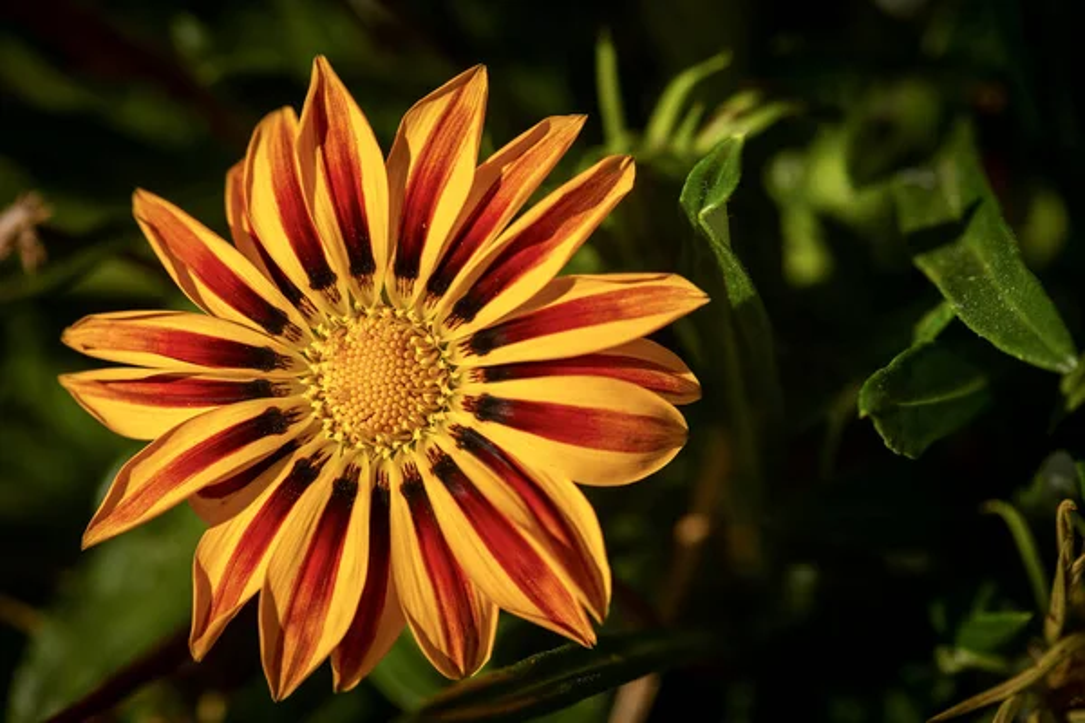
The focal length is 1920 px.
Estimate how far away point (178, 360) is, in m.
0.229
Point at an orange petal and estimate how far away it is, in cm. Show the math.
Position in the image: (583, 317)
Edge pixels: (458, 351), (697, 288)
Size in pixels = √((697 − 458)² + (351 − 288)²) = 247 px
Real size ≈ 2.8 cm
Distance = focal length × real size ÷ size in pixels = 1920 × 2.8 ÷ 247 = 21.8 cm
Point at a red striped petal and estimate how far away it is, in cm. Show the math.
Position in the image: (344, 176)
Edge pixels: (317, 58), (371, 295)
Size in pixels = √((371 − 317)² + (295 − 58)²) = 243 px
Real size ≈ 2.9 cm
Distance = focal length × real size ÷ size in pixels = 1920 × 2.9 ÷ 243 = 22.9 cm
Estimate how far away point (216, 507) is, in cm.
23.0
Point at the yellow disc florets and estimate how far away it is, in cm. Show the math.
Position in the image: (378, 380)
Edge pixels: (328, 322), (425, 432)
Size in pixels = √((425 − 328)² + (432 − 322)²) = 147 px
Real size ≈ 1.9 cm
Distance = focal length × real size ÷ size in pixels = 1920 × 1.9 ÷ 147 = 24.8 cm
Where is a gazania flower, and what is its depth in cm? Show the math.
Position in the image: (387, 389)
Edge pixels: (203, 655), (577, 118)
Size in pixels = √((577 − 203)² + (655 − 118)²) = 654 px
Real size ≈ 7.8 cm
Distance = focal length × real size ÷ size in pixels = 1920 × 7.8 ÷ 654 = 22.9 cm
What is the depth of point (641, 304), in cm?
21.5
